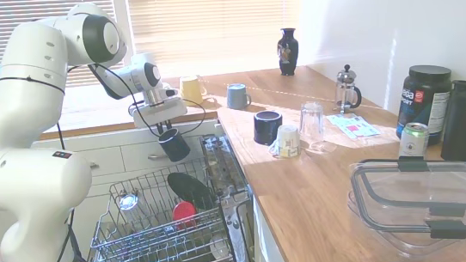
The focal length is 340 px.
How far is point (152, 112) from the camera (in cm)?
124.0
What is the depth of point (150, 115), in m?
1.237
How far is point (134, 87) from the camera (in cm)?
111.0
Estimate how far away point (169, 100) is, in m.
1.236
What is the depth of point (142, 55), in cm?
117.6
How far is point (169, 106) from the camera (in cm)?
124.8
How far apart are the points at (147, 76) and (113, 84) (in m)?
0.109
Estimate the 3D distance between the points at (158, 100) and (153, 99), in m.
0.018
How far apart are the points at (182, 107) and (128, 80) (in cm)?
23.3
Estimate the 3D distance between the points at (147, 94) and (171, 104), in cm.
9.5
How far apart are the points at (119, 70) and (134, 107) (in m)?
0.169
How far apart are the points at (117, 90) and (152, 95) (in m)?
0.134
